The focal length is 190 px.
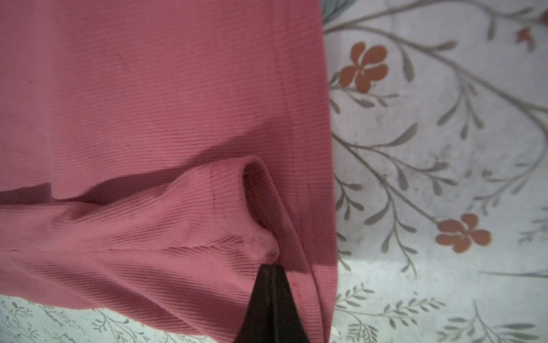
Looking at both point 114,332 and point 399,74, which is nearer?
point 399,74

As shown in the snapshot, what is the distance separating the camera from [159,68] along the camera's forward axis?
7.7cm

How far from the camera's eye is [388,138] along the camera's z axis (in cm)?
7.5

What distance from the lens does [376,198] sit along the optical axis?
0.084m

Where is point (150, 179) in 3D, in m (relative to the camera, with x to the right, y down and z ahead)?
(-0.061, 0.006, 0.096)

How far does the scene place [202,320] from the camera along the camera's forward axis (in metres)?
0.118

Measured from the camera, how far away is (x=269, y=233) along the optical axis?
0.092 m

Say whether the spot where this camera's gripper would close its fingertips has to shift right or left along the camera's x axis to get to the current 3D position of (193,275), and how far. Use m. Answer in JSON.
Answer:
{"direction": "left", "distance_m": 0.047}

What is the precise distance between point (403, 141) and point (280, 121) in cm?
4.8

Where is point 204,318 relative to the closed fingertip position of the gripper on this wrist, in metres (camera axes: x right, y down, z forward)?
(-0.041, 0.038, 0.024)

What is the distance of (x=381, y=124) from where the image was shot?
2.90 inches

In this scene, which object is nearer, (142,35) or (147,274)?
(142,35)

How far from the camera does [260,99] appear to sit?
7.7 cm

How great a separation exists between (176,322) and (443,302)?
15.6 centimetres

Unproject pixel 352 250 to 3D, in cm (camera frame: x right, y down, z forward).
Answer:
(4.0, 3.9, 9.5)

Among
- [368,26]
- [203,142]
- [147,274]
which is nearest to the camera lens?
[368,26]

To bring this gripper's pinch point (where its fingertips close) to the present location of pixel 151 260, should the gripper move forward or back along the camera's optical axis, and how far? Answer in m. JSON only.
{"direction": "forward", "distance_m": 0.023}

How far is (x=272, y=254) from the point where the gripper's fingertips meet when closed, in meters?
0.010

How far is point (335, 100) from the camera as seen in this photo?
0.244ft

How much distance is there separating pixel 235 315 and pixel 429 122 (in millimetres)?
137

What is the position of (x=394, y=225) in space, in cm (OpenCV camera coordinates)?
(5.5, 2.5, 8.6)

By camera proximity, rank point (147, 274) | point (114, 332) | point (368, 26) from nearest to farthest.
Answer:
point (368, 26), point (147, 274), point (114, 332)

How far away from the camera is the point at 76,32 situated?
0.259 feet

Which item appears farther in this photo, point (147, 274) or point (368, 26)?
point (147, 274)

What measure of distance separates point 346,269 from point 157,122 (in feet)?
0.372

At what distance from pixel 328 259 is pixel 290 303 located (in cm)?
3.3

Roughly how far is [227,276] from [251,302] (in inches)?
1.75
